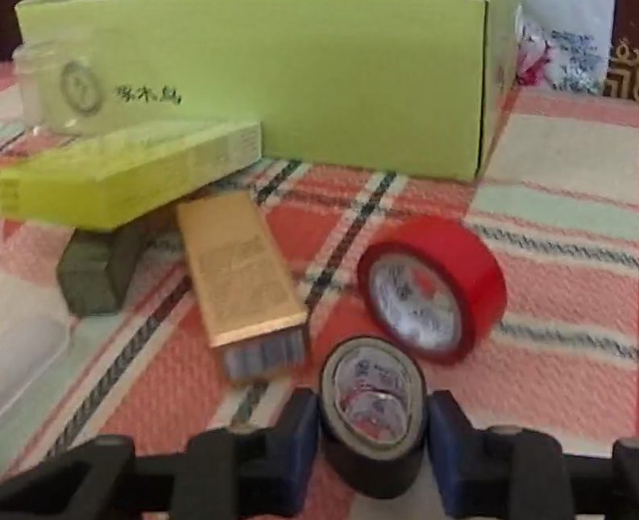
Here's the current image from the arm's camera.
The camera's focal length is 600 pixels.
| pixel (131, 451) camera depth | 3.5 inches |
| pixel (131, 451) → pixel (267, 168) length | 8.8 inches |
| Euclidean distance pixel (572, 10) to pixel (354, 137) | 7.5 inches |
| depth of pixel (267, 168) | 11.8 inches |
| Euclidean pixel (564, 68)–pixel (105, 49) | 11.5 inches |
